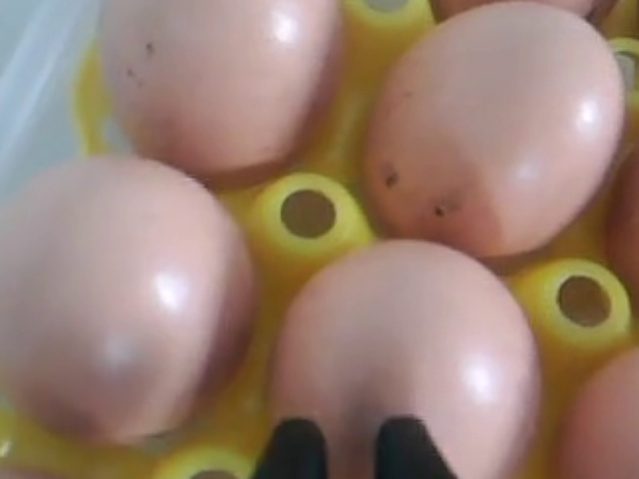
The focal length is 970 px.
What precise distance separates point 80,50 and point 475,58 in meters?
0.07

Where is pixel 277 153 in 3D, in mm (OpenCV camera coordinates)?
(-7, -14, 164)

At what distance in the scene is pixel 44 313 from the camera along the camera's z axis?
135mm

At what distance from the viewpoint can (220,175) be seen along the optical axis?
0.538ft

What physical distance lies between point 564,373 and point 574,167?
0.03 meters

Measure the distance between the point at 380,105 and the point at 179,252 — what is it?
4.7cm

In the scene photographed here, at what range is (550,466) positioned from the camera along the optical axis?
5.85 inches

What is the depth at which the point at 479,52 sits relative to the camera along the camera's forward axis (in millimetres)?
153

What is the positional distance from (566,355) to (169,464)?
6.4 centimetres

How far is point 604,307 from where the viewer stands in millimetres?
159

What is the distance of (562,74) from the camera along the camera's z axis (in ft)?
0.49

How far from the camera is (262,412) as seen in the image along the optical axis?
0.15m

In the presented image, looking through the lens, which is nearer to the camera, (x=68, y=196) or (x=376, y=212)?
(x=68, y=196)

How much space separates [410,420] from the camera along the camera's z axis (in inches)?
4.53

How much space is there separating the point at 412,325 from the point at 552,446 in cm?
3.5

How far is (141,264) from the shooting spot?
0.14m

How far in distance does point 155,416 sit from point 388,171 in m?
0.05

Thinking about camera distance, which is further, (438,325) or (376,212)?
(376,212)

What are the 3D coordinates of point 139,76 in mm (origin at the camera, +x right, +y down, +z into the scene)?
(-29, -26, 157)

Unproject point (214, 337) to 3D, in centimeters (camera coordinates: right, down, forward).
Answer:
(-1.5, 1.5, 14.3)

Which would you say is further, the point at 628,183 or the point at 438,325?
the point at 628,183
